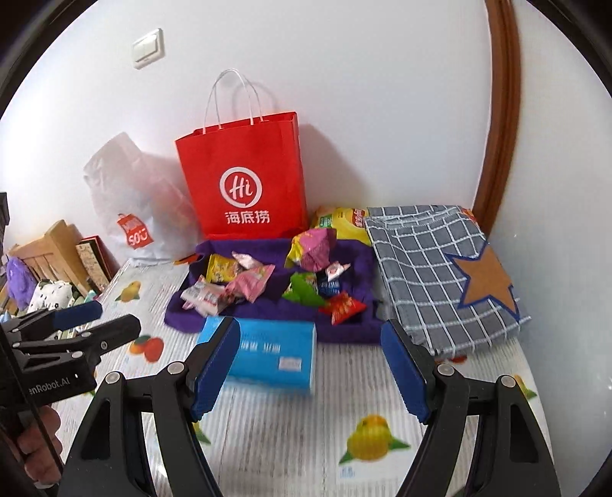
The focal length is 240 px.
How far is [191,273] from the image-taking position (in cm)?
40.5

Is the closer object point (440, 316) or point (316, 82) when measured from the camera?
point (440, 316)

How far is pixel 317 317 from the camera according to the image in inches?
14.17

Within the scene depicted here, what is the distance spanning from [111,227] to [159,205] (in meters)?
0.180

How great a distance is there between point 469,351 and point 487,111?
0.525m

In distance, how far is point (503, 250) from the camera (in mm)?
450

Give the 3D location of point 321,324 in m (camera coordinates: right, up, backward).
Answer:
(0.015, -0.089, -0.317)

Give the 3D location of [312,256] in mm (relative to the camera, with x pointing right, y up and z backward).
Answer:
(2, 6, -368)

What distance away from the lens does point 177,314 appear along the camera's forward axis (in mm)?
329

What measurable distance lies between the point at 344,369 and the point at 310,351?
7.2cm

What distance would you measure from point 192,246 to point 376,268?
0.407 m

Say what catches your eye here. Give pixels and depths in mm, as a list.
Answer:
- larger yellow bag (344, 221): 494 mm

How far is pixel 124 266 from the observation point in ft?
1.628

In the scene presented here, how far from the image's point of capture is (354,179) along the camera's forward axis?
50.5 cm

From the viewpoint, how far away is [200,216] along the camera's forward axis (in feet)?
1.496

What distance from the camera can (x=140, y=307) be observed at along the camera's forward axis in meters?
0.387

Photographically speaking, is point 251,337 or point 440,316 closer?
point 251,337
